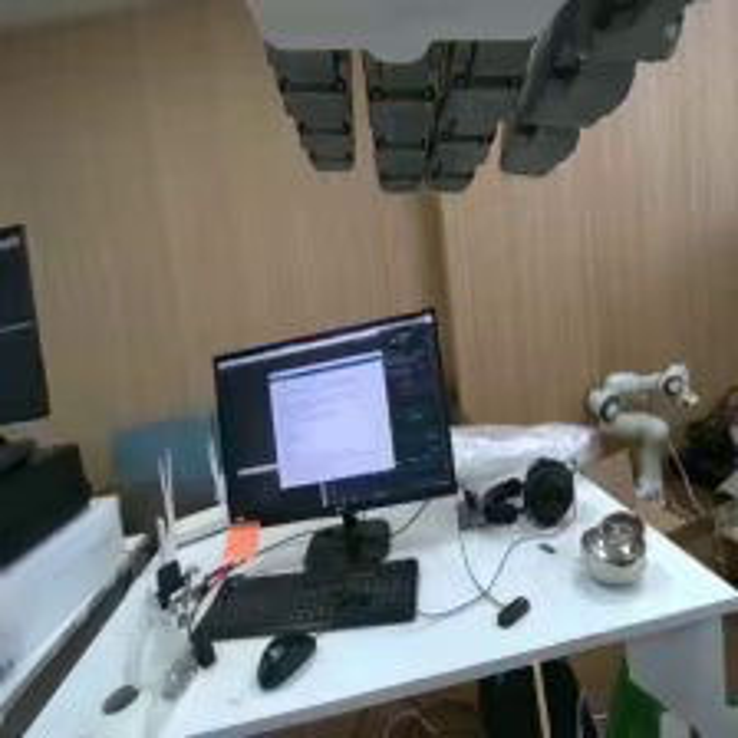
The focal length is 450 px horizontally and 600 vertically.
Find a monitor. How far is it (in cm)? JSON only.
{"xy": [334, 416], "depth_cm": 104.9}
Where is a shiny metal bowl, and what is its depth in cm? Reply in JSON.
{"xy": [614, 555], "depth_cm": 80.3}
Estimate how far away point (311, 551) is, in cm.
106.7
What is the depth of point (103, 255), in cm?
259.9
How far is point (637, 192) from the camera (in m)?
2.647
